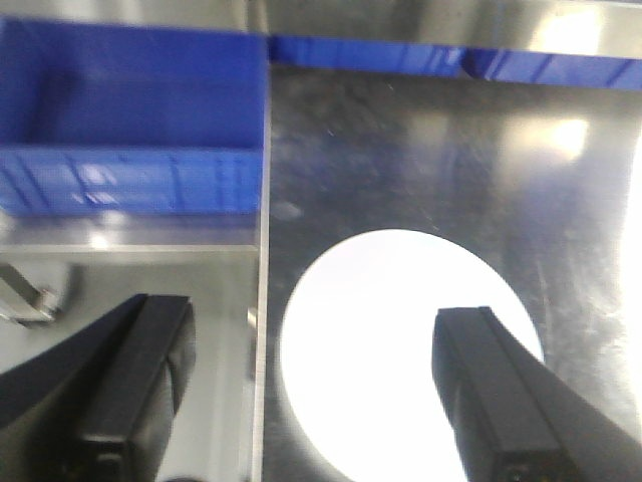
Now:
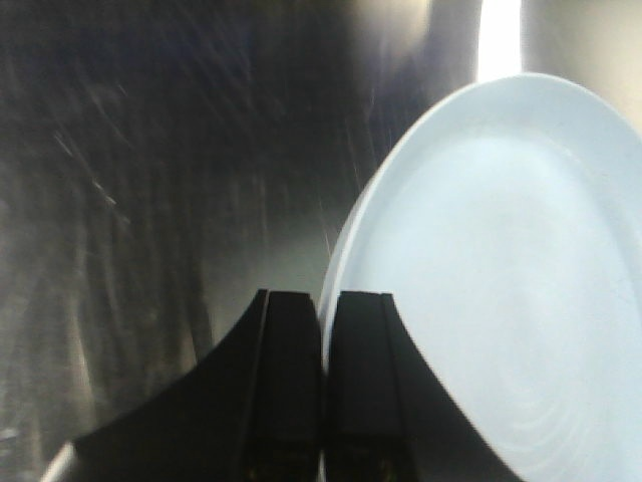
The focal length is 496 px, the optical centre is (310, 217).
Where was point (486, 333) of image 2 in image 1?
out of view
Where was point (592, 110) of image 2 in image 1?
out of view
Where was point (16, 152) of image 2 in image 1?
[392, 184]
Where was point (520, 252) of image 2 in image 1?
out of view
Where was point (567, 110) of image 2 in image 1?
out of view
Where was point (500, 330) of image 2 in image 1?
out of view
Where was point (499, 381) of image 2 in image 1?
out of view
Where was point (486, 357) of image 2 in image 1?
out of view
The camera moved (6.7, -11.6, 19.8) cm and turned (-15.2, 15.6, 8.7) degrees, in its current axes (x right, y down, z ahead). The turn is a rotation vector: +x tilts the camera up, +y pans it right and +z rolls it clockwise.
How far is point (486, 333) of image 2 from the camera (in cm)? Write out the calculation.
Same point in image 1: out of view, so can't triangulate
Depth ≈ 16.3 cm
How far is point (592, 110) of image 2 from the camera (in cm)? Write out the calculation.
Same point in image 1: out of view, so can't triangulate
Depth ≈ 18.1 cm
